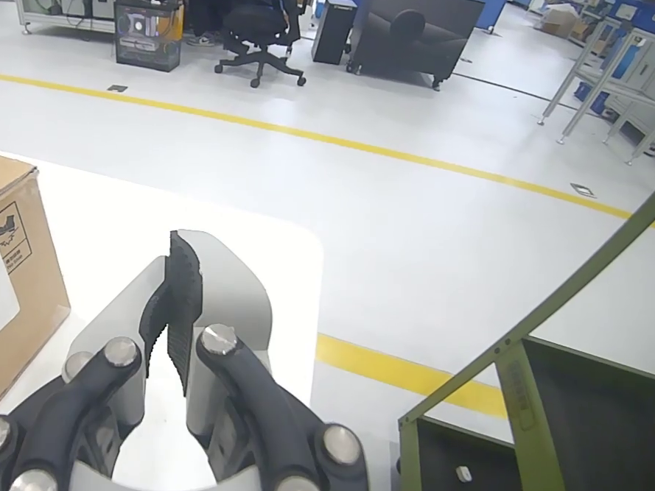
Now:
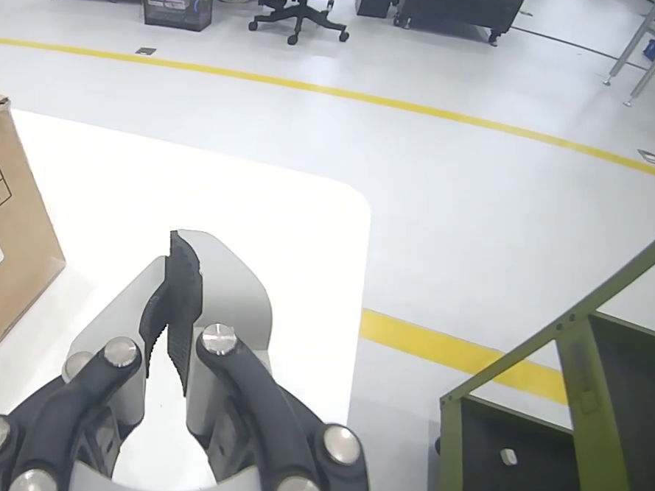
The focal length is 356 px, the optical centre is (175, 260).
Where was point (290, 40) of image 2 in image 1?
[253, 83]
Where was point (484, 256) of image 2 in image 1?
[433, 284]
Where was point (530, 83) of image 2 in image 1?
[470, 125]
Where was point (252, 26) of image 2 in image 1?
[217, 69]
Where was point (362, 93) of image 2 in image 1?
[320, 133]
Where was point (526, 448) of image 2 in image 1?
[479, 465]
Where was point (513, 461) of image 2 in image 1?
[467, 477]
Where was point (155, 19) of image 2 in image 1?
[126, 59]
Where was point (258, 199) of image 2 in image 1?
[223, 240]
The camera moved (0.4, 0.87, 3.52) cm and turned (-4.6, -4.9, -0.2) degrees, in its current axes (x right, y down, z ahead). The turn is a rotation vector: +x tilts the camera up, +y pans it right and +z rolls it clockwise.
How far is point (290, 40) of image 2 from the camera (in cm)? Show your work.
Same point in image 1: (253, 83)
Lens distortion: too large to triangulate
Depth ~ 223.4 cm
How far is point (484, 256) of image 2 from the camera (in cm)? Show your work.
Same point in image 1: (433, 284)
Lens distortion: too large to triangulate
Depth ~ 113.0 cm
